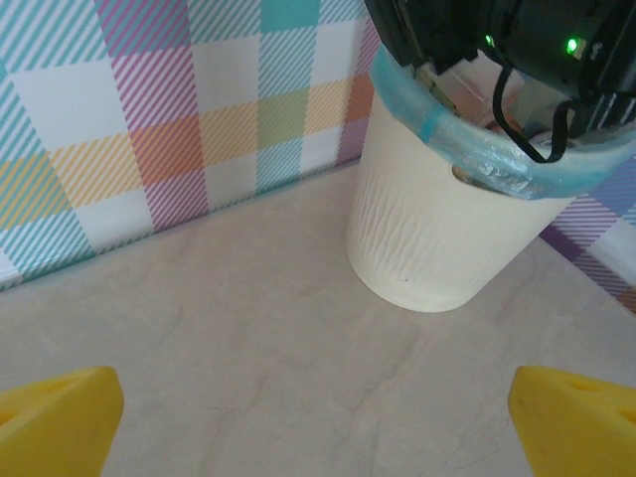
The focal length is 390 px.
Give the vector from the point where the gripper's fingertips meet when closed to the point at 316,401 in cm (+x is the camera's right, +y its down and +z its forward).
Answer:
(0.4, 15.3, 35.7)

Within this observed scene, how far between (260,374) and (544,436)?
0.414 m

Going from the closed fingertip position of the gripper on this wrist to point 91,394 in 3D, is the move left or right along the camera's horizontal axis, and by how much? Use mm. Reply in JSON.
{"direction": "left", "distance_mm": 47}

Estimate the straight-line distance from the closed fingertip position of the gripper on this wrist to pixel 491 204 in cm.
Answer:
32.1

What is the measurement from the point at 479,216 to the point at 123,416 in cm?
42.2

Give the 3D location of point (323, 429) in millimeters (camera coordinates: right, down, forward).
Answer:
(12, 211, 432)

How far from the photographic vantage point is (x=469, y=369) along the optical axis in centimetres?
50.2

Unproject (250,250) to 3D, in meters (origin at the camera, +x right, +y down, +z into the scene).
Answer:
(-0.091, 0.016, 0.576)

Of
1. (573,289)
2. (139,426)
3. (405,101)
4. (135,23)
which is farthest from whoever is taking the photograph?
(573,289)

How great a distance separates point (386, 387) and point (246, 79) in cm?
42.5

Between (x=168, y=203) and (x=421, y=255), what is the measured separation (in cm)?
36.3

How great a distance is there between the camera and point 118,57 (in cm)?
39.4

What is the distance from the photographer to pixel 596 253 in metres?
0.678

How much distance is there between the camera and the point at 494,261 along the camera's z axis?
45.2cm

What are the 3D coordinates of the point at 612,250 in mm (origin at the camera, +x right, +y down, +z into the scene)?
(509, 19, 655)

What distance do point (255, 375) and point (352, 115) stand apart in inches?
17.94

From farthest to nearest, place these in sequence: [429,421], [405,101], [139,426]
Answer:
[429,421], [139,426], [405,101]

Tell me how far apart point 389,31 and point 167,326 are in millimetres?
406

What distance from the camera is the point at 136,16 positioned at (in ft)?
1.241

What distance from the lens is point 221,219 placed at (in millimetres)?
608

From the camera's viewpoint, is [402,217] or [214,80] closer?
[402,217]

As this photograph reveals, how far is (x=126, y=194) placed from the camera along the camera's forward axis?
1.690 ft

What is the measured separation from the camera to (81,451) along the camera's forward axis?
0.079 m

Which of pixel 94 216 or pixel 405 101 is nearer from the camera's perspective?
pixel 405 101

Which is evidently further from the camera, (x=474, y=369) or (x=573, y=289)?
(x=573, y=289)

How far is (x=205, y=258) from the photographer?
556 mm

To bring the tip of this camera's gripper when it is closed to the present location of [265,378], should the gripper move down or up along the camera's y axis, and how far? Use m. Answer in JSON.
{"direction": "down", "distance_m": 0.128}
